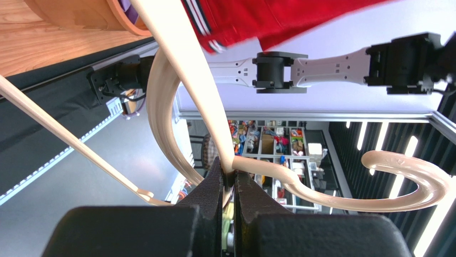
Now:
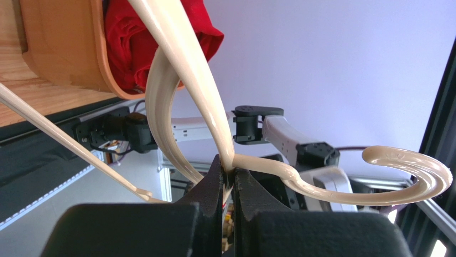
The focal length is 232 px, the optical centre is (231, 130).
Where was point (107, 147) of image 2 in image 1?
[124, 97]
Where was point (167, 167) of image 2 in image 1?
[184, 119]
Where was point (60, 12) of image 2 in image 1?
out of view
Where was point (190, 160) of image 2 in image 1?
hidden
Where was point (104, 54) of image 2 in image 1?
out of view
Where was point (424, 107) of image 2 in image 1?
out of view
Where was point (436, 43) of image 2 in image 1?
out of view
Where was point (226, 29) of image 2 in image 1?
out of view
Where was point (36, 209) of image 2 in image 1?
[69, 156]
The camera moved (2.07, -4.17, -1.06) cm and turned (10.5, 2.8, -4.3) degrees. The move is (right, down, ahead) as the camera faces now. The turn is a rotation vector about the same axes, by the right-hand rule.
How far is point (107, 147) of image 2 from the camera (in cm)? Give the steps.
In image 1: (124, 97)
Lens distortion: small
With the camera's turn undone = (124, 97) rotated by (-10.5, -2.8, 4.3) degrees = (113, 131)
Disparity in y = 131 - 147 = -16 px
Pixels from centre = 131 - 130 = 1 px
Depth = (focal length * move down - pixels from centre * move ahead) / disparity = (232 * (-4.17) - 1 * (-1.06)) / (-16) = (-967.44 - (-1.06)) / (-16) = -966.38 / (-16) = 60.4 cm
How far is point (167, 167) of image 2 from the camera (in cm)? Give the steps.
In image 1: (184, 119)
Lens distortion: small
With the camera's turn undone = (184, 119) rotated by (-10.5, -2.8, 4.3) degrees = (171, 158)
Disparity in y = 158 - 167 = -9 px, too small to triangulate
Depth by eye ~ 95.8 cm
